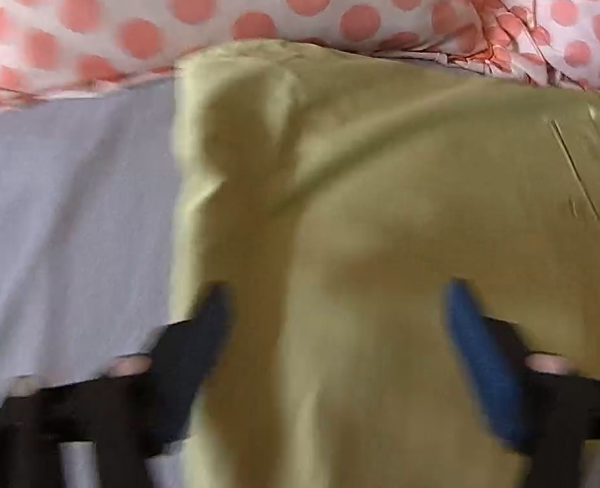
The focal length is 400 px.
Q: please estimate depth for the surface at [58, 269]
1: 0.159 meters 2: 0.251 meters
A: 1
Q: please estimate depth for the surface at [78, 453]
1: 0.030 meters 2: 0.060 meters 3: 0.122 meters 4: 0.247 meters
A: 3
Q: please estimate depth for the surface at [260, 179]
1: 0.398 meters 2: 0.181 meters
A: 2
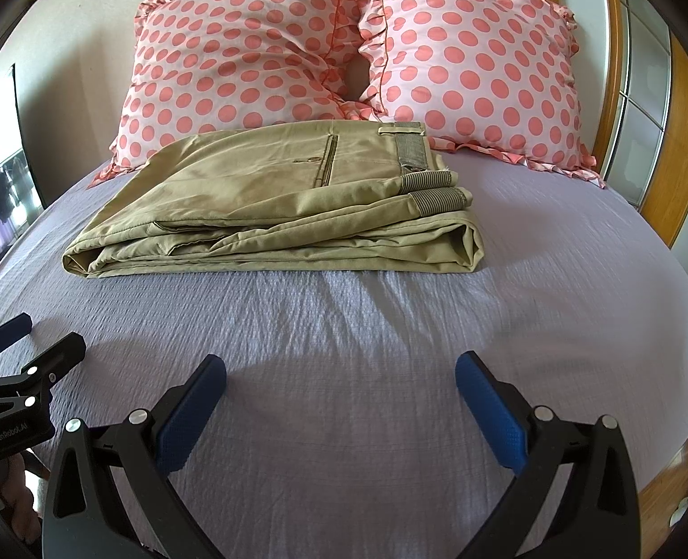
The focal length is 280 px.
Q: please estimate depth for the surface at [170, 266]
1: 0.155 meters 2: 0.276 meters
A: 1
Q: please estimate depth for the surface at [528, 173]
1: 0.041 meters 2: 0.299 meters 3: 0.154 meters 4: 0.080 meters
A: 2
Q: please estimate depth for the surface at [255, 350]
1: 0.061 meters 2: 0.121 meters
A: 2
